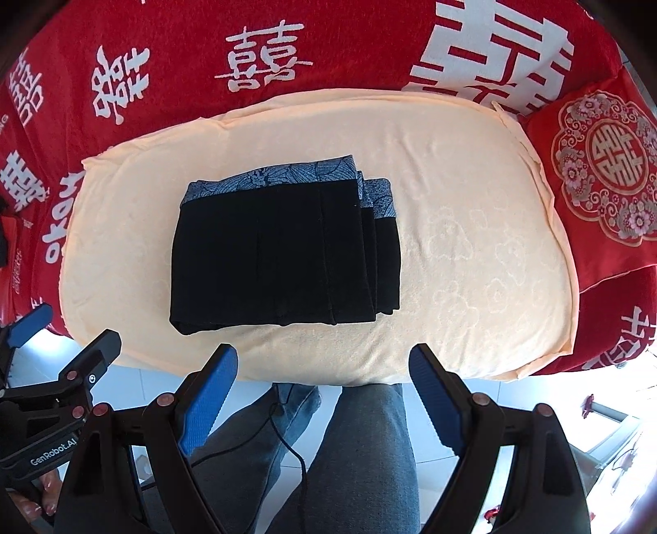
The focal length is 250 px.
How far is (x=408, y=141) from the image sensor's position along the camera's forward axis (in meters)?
0.36

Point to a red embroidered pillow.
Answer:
(604, 164)

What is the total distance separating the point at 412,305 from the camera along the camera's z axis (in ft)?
1.08

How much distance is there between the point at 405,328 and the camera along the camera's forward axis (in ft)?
1.09

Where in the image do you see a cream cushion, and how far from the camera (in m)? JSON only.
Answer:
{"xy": [472, 246], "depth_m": 0.329}

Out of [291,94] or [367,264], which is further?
[291,94]

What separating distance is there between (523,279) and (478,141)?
0.26m

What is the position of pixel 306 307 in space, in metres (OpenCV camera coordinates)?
(-0.022, 0.030, 0.263)

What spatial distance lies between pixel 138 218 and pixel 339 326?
429 mm

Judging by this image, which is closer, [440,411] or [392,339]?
[440,411]

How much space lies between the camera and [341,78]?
356 millimetres

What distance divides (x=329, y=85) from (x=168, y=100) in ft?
1.10

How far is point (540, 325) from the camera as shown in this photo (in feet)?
1.03

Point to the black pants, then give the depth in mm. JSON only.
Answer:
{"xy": [283, 255], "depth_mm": 277}

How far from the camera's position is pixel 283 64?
1.041 feet

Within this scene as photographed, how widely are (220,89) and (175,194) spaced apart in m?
0.23

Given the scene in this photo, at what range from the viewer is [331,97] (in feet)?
1.26

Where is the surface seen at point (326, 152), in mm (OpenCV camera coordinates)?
(-1, -200, 368)

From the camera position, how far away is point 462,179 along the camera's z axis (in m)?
0.34
